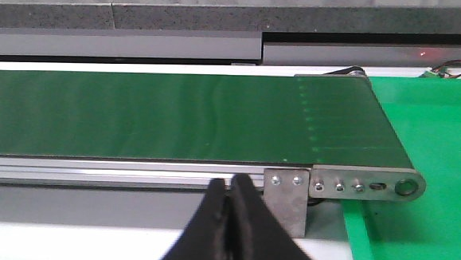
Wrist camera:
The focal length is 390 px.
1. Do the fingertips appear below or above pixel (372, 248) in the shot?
Above
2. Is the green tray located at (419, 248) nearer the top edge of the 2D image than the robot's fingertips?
No
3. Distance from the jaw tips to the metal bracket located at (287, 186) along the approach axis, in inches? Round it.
6 inches
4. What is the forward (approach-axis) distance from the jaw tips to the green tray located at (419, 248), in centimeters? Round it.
15 centimeters
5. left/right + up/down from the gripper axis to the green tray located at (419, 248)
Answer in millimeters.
146 millimeters right, then 146 millimeters down
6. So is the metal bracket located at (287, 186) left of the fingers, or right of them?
Right
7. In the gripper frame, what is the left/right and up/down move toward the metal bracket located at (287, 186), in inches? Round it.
2 inches right, then 4 inches down
